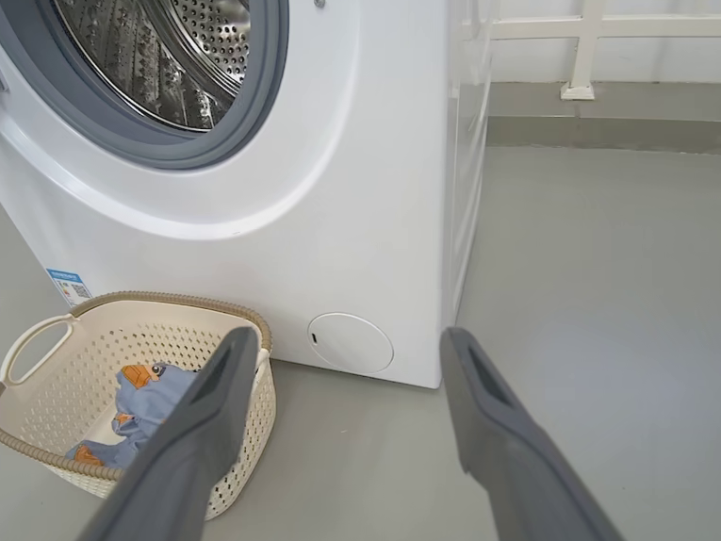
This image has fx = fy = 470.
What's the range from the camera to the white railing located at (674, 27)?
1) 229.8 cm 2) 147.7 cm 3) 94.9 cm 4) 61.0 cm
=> 3)
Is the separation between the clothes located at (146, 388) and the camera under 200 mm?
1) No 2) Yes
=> 1)
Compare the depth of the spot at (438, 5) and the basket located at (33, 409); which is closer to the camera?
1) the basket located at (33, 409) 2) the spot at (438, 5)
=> 2)
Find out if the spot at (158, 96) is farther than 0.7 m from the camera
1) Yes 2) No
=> 2)
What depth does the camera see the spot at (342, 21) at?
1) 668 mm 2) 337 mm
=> 2)
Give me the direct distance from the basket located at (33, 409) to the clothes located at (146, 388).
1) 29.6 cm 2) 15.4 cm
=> 2)
